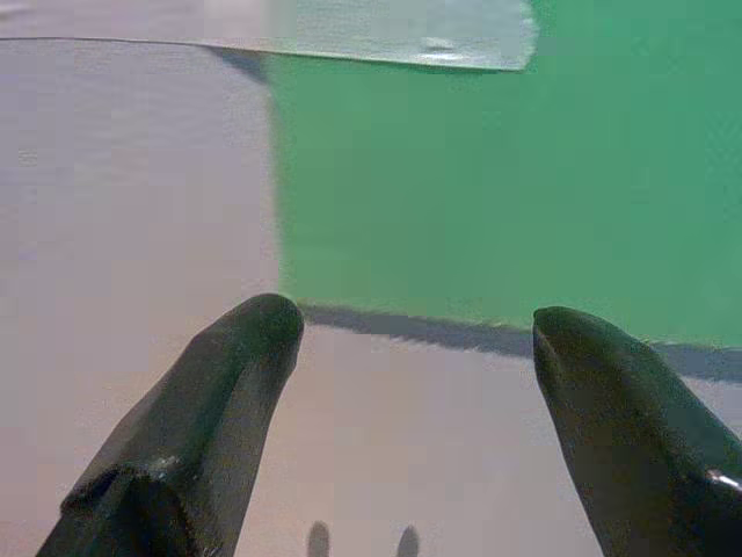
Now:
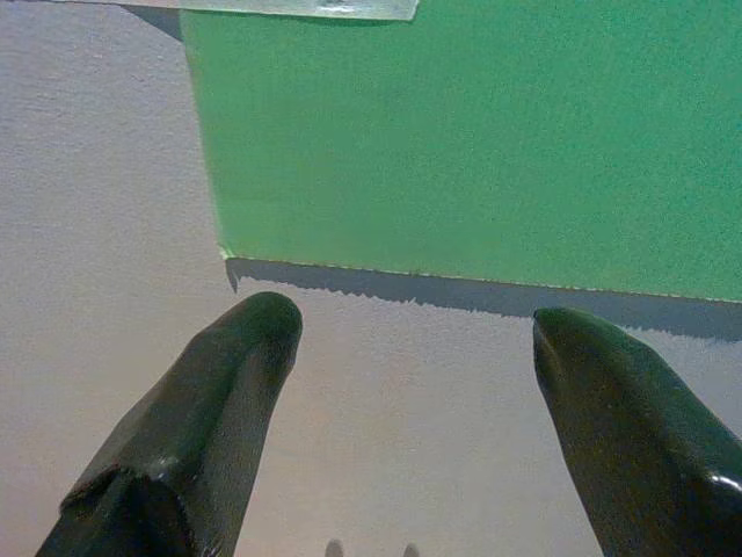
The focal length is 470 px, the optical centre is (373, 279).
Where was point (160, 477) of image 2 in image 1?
on the gripper
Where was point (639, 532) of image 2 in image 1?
on the gripper
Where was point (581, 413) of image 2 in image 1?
on the gripper
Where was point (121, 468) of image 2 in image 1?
on the gripper
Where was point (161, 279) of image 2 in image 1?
out of view
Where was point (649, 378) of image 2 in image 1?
on the gripper
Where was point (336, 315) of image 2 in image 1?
hidden
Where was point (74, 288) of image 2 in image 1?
out of view
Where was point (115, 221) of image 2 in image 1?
out of view
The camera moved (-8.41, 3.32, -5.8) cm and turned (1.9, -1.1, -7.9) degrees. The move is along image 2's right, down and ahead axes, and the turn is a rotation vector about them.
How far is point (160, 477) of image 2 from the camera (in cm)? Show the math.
Same point in image 1: it moves with the camera, so can't triangulate
Depth by eye: about 5.6 cm
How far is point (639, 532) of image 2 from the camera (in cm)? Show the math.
Same point in image 1: it moves with the camera, so can't triangulate
Depth by eye: about 6.5 cm
